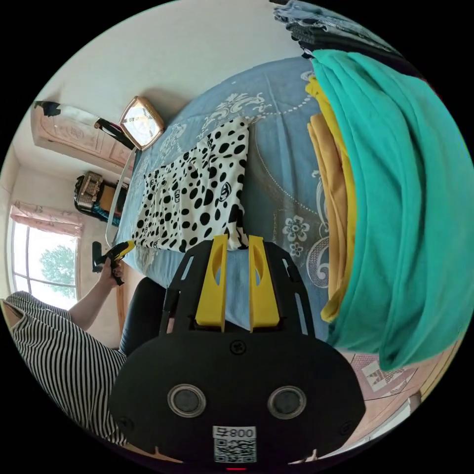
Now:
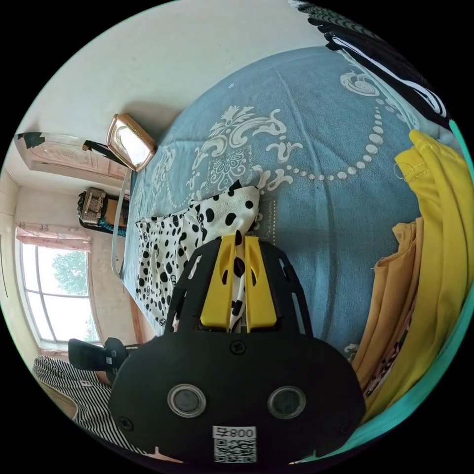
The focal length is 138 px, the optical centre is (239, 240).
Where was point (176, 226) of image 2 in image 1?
[186, 159]
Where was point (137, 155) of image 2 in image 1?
[145, 136]
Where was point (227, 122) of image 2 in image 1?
[230, 101]
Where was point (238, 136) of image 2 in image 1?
[236, 107]
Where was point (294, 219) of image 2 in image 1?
[266, 129]
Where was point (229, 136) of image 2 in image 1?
[230, 108]
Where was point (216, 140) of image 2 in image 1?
[221, 111]
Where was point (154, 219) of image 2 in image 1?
[163, 167]
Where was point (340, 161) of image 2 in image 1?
[290, 106]
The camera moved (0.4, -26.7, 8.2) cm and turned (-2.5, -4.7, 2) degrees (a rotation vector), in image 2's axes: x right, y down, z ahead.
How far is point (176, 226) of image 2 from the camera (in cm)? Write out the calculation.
Same point in image 1: (186, 159)
Lens distortion: too large to triangulate
Depth ≈ 34.9 cm
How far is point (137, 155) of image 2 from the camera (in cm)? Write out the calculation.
Same point in image 1: (145, 136)
Lens distortion: too large to triangulate
Depth ≈ 73.9 cm
